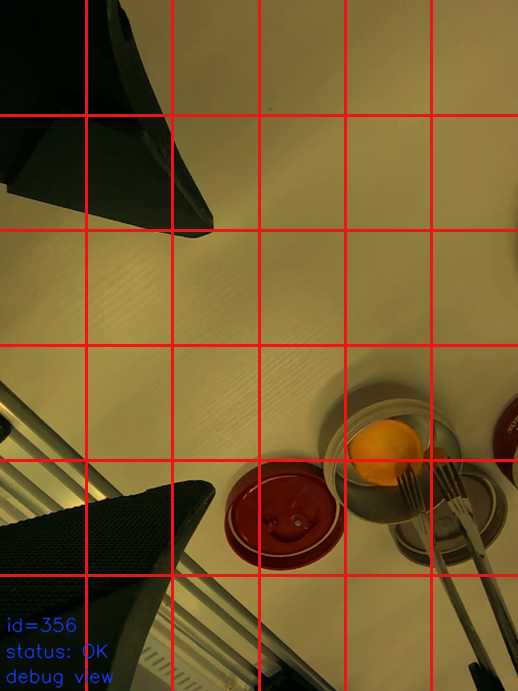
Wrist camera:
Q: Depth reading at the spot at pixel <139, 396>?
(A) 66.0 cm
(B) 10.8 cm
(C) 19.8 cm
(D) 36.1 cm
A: D
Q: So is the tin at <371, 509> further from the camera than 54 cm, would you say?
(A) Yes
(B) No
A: B
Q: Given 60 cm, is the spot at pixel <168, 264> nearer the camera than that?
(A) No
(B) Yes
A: B
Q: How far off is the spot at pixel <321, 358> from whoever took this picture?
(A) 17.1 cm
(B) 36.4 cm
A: B
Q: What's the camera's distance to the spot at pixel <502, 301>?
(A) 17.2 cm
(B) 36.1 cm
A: B
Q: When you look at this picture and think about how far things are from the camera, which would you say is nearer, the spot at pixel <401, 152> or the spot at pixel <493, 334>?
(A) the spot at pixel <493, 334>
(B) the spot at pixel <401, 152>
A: B
